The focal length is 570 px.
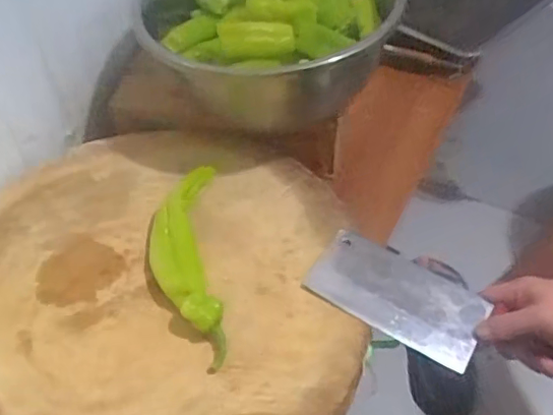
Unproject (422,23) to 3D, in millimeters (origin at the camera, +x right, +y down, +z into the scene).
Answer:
(303, -382, 1182)

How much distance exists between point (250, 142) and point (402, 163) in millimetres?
258

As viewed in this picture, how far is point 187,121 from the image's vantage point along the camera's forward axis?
706 millimetres

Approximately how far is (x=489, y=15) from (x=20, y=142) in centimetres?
106.5

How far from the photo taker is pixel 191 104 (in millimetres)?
676

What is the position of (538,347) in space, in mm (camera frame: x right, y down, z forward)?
(236, 126, 514)

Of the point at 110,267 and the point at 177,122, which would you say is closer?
the point at 110,267

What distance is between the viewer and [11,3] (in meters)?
0.612

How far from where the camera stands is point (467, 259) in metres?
1.272

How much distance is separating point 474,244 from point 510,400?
17.94 inches

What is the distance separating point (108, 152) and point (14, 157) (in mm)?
107

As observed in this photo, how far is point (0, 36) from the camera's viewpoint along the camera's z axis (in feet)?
2.077

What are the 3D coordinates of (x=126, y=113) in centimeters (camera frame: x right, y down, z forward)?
(-19.6, -12.3, 74.2)

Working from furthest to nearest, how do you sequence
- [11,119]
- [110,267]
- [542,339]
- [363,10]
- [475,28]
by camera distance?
[475,28]
[363,10]
[11,119]
[110,267]
[542,339]

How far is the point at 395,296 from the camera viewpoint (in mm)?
564

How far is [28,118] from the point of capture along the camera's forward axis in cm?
68.3

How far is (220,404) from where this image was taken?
1.634 feet

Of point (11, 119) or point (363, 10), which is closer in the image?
point (11, 119)

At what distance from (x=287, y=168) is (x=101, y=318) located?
0.906 feet

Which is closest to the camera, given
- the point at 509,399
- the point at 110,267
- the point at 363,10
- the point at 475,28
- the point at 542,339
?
the point at 542,339

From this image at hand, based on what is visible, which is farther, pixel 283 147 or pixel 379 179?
pixel 379 179

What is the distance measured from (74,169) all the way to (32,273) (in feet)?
0.504

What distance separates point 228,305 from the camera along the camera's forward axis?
563 mm
